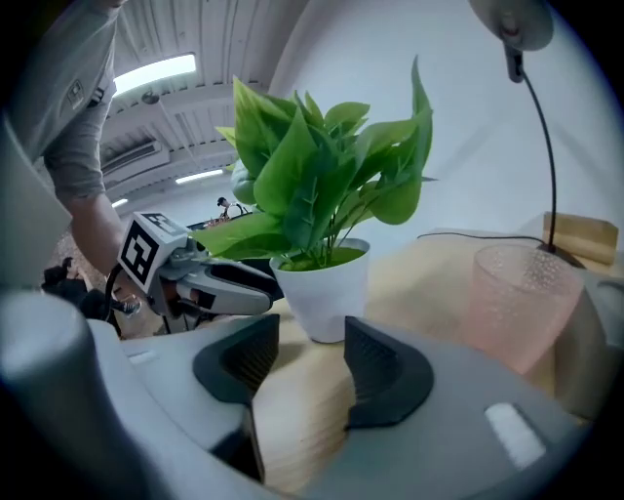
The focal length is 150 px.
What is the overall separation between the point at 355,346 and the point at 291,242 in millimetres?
84

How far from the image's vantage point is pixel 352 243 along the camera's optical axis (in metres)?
0.15

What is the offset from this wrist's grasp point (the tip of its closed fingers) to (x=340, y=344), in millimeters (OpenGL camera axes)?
(38, -53, -33)

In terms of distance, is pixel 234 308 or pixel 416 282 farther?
pixel 416 282

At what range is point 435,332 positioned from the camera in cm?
11.6

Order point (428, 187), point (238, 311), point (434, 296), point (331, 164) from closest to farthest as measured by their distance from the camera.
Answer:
point (331, 164), point (238, 311), point (434, 296), point (428, 187)

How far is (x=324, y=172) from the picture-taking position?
0.309 feet

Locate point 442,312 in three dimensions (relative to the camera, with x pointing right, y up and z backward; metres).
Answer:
(0.160, -0.081, -0.137)

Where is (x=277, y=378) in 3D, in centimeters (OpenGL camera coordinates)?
(-3.3, -12.6, -11.0)

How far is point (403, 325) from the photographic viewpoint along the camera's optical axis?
14.1 centimetres

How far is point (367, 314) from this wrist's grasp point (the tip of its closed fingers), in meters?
0.11

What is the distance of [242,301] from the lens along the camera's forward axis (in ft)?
0.39

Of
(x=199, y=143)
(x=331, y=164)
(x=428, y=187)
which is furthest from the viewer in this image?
(x=199, y=143)

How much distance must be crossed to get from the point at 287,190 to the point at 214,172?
14.236 feet

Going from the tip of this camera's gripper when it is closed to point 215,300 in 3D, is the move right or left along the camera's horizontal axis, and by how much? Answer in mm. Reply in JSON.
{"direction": "left", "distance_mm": 80}

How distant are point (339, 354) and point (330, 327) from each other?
0.102 feet

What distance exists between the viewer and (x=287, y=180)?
97 mm

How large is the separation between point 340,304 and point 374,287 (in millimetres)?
131

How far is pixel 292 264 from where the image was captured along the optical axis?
13.7cm

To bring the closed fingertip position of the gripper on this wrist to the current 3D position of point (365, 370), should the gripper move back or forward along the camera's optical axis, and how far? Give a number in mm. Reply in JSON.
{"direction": "back", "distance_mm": 41}

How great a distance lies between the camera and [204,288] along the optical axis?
0.11 meters

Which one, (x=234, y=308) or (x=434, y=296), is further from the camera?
(x=434, y=296)

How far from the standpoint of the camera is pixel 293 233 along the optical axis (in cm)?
10.8

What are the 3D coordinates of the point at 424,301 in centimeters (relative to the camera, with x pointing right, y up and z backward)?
(15.3, -7.5, -16.5)

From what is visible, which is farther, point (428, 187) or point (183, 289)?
point (428, 187)

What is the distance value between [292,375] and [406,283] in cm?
21.1

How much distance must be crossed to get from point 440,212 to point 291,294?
2.142 feet
